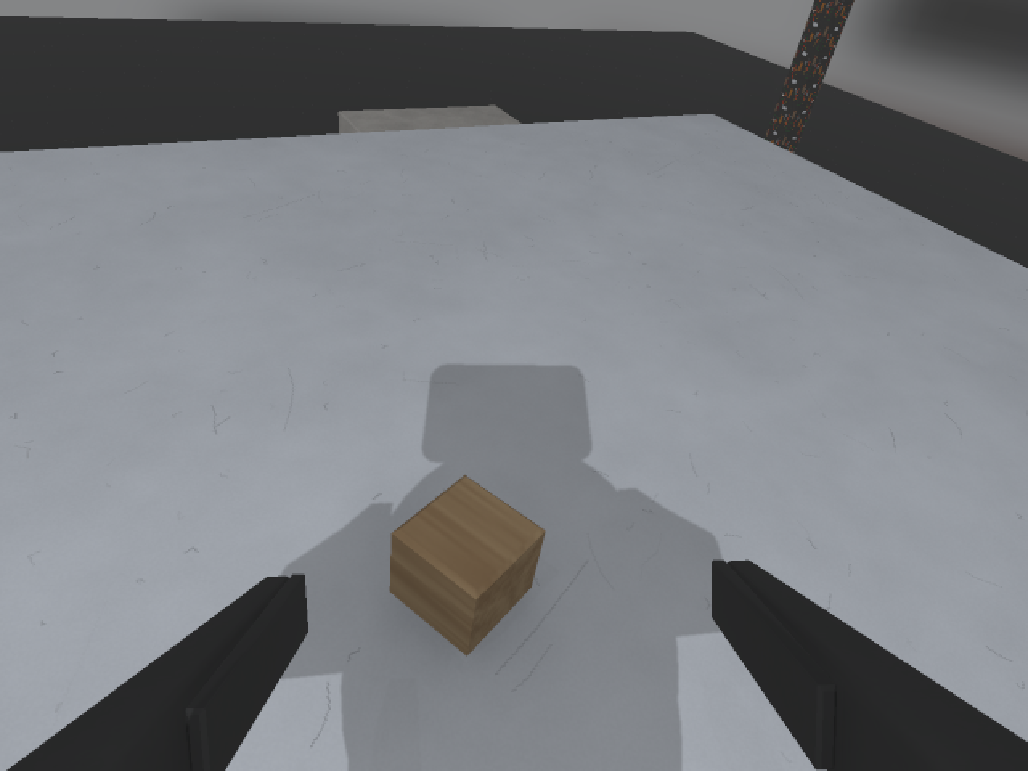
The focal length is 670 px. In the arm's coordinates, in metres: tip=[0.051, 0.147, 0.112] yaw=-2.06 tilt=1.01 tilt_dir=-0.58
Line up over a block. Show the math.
Block: at (465, 562)
Where the gripper would land, going straight down: (475, 756)
Error right in the picture ≈ -0.005 m
Error up in the picture ≈ 0.033 m
Picture right, in the arm's axes = (cos(yaw), sin(yaw)) = (cos(-2.06), sin(-2.06)) = (-0.470, -0.883)
Picture up, in the arm's axes = (-sin(yaw), cos(yaw)) = (0.883, -0.470)
Move = error right × picture right + error up × picture up = -0.005 × (-0.470, -0.883) + 0.033 × (0.883, -0.470) = (0.031, -0.011) m
Goal = tip + move = (0.051, 0.147) + (0.031, -0.011) = (0.082, 0.136) m
Distance to move = √(0.031² + (-0.011)²) = 0.033 m
Lined up before the move (within 0.02 m)? 0.033 ≥ 0.02, so no
